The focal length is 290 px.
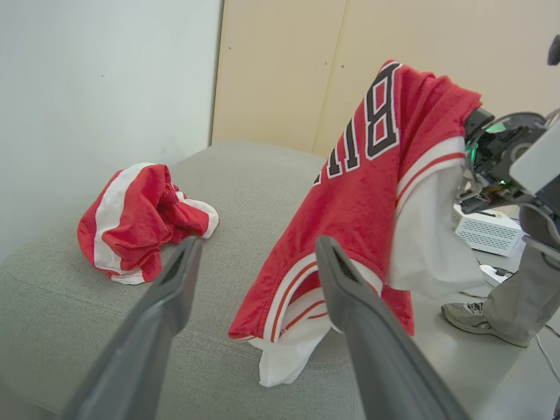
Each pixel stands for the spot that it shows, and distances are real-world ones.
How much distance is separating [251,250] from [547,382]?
93.2 cm

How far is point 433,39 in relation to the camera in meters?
1.420

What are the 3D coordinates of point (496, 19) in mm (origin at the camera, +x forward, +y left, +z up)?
(1376, -991, 875)

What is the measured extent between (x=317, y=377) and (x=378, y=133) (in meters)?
0.273

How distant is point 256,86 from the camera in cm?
152.6

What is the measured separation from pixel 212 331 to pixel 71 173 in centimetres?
64.0

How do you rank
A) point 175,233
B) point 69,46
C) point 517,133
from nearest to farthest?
point 517,133 → point 175,233 → point 69,46

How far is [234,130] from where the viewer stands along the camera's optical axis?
162.2 cm

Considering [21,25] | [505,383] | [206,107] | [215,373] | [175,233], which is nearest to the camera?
[215,373]

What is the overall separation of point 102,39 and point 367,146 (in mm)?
817

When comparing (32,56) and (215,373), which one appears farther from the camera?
(32,56)

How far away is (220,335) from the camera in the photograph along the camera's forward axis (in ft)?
1.073

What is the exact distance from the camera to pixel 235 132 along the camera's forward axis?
1.628m

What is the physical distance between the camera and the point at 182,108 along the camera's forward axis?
4.007 ft

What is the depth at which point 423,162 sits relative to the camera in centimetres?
19.7

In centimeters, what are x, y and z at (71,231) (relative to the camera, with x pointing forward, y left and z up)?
(41.0, 32.5, -3.3)

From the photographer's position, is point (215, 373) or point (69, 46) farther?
point (69, 46)

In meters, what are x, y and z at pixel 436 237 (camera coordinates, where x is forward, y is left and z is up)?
(0.198, -0.103, -0.019)

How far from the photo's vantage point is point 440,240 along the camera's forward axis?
0.198 metres

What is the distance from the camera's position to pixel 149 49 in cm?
90.6

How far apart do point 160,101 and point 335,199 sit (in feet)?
3.356

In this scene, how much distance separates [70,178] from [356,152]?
30.28 inches

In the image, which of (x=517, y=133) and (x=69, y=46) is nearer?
(x=517, y=133)
